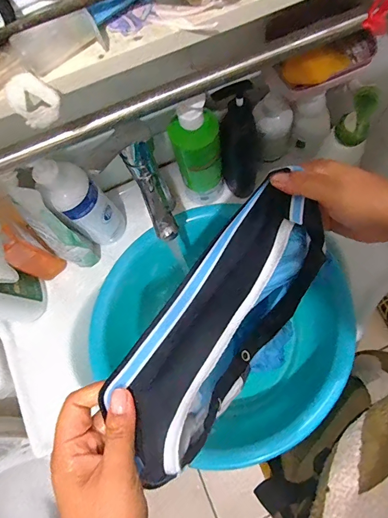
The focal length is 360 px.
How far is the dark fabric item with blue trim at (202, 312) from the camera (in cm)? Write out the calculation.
Opposite edges: (318, 206), (136, 445)
True size ≈ 26.6 cm
Size in pixels = √((318 − 136)² + (445 − 206)²) = 300 px
Depth = focal length × true size ÷ size in pixels = 360 × 26.6 ÷ 300 = 31.9 cm
